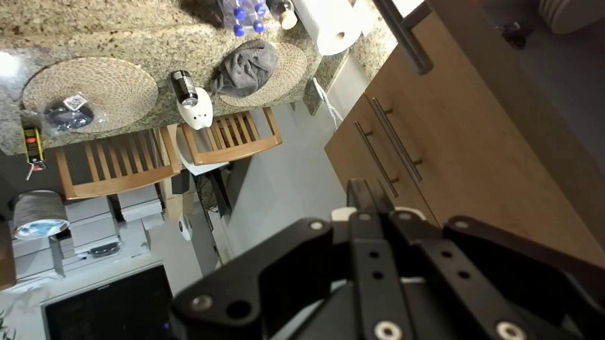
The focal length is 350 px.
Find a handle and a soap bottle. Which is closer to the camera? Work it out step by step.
Handle: pixel (410, 163), depth: about 69.7 cm
Soap bottle: pixel (286, 22), depth: about 100.8 cm
Depths: 69.7 < 100.8
Closer to the camera: handle
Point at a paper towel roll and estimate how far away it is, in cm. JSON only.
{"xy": [326, 17], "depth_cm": 101.5}
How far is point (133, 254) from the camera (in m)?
4.021
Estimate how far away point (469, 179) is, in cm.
61.5
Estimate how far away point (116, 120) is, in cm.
124.9
